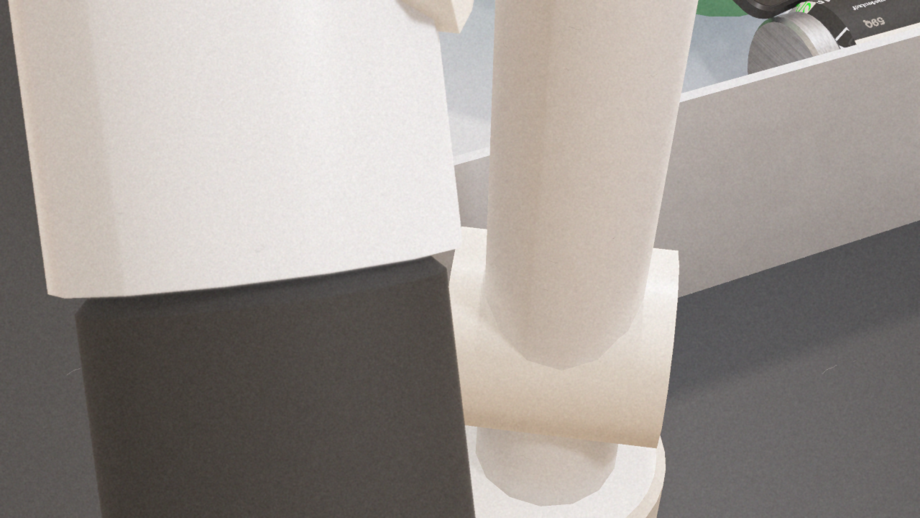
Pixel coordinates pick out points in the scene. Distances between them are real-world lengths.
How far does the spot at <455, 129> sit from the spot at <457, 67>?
approximately 4.8 cm
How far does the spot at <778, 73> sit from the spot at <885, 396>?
approximately 14.9 cm
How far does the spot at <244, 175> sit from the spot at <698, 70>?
approximately 66.0 cm
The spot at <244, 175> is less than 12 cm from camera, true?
no
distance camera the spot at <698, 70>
approximately 81.7 cm
